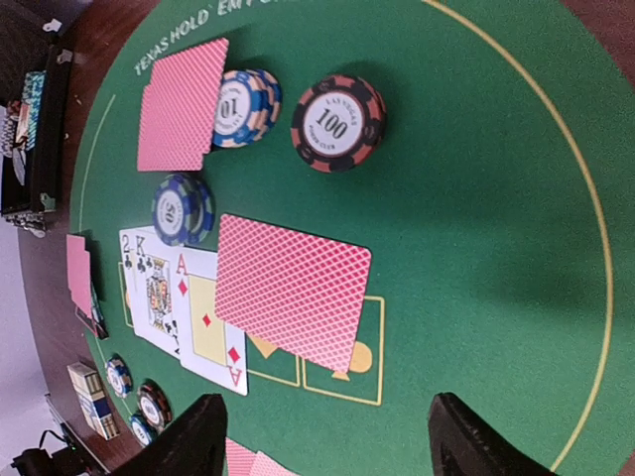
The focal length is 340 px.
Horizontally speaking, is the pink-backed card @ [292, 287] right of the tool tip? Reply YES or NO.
NO
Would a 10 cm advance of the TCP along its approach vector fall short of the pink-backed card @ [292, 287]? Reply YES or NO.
NO
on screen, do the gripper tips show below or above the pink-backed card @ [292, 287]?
below
